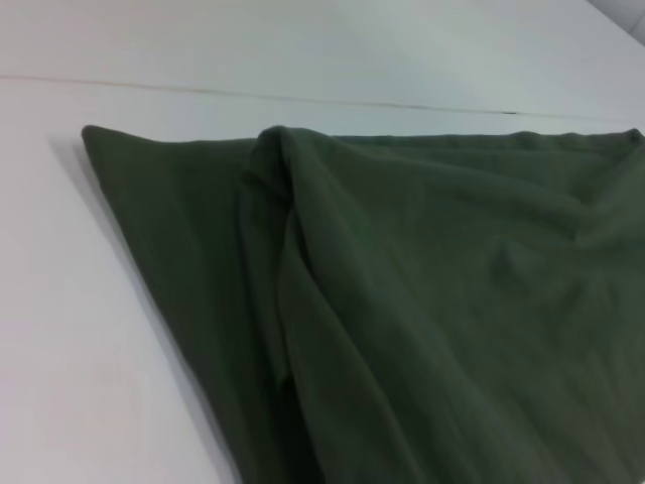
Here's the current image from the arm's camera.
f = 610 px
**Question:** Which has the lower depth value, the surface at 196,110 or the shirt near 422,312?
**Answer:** The shirt near 422,312

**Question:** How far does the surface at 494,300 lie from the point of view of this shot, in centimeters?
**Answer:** ~33.4 cm

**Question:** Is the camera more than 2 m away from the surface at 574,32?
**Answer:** Nope

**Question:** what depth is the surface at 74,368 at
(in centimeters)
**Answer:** ~21.8 cm

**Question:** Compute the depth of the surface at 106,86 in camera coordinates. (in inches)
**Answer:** ~13.6 in

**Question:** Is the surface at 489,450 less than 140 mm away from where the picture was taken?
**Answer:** Nope

